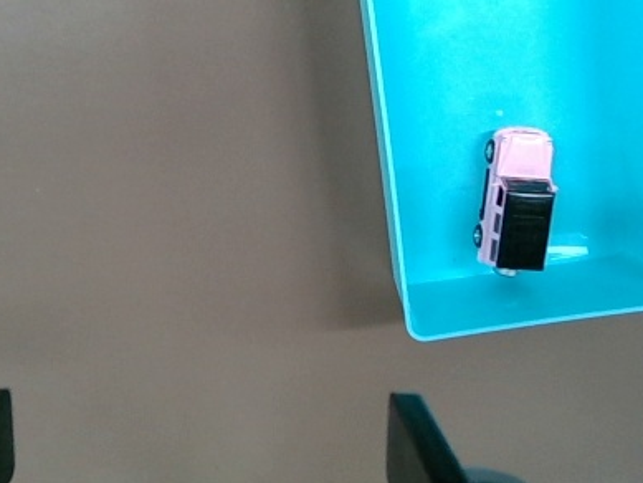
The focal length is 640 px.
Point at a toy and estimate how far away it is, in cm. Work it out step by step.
Pixel: (511, 237)
Opposite edges: (506, 275), (526, 128)
Span in the image = √((526 − 506)² + (275 − 128)²) = 148 px
Actual span ≈ 13.0 cm
Distance = focal length × actual span / span in the image = 640 × 13.0 / 148 = 56.2 cm
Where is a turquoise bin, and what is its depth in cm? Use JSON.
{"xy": [547, 15], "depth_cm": 56.1}
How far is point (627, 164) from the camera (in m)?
0.573
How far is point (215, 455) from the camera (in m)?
0.641
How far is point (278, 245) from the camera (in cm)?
60.3
